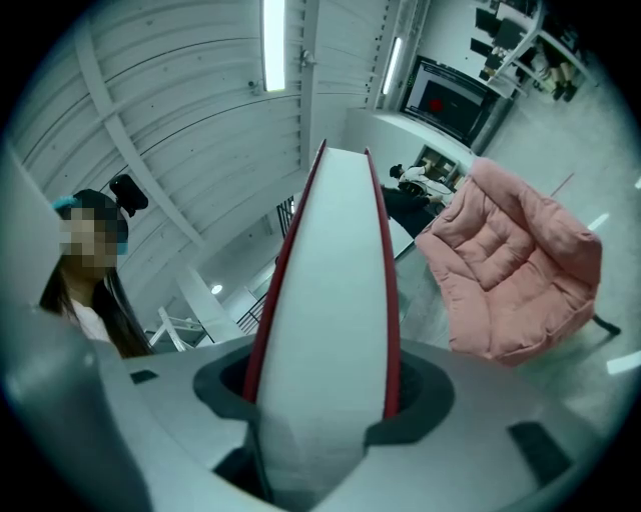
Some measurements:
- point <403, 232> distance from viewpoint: 3.29 m.
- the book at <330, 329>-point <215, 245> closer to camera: The book at <330, 329>.
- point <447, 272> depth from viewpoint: 0.64 m.
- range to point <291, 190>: 2.24 m.
